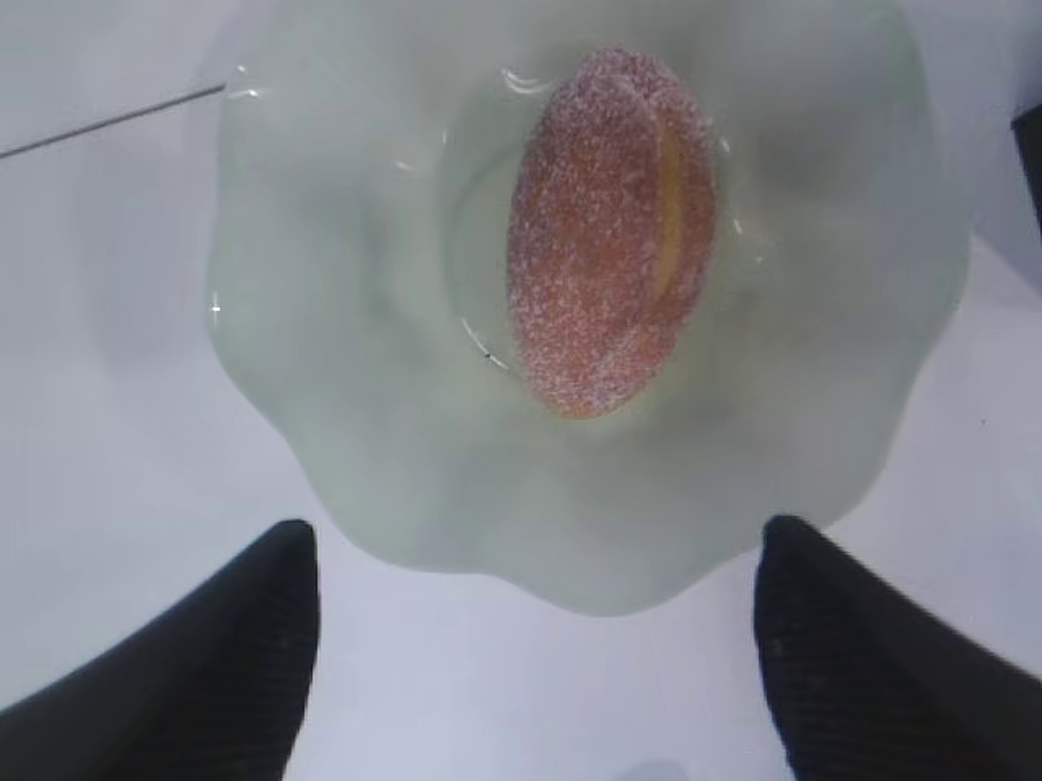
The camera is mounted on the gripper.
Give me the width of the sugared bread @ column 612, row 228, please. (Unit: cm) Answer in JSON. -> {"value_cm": 5.9}
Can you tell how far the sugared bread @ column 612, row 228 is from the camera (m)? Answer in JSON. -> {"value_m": 0.220}
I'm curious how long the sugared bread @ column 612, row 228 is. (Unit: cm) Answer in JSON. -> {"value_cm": 11.3}
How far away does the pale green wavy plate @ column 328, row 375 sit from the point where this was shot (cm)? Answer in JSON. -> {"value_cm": 24.8}
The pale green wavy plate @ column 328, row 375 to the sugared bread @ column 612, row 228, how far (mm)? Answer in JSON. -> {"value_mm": 98}
